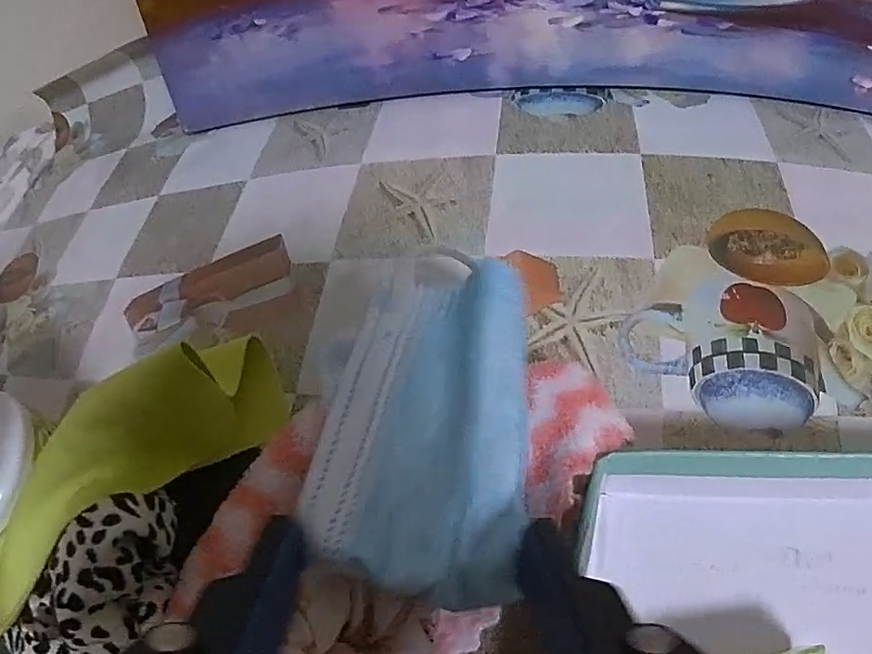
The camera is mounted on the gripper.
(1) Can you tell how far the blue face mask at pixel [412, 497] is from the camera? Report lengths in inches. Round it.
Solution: 5 inches
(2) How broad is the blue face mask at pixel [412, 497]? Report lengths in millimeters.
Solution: 48 millimeters
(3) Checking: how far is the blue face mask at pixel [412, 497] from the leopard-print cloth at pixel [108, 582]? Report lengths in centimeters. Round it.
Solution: 8 centimeters
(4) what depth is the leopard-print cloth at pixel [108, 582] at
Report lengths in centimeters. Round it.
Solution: 12 centimeters
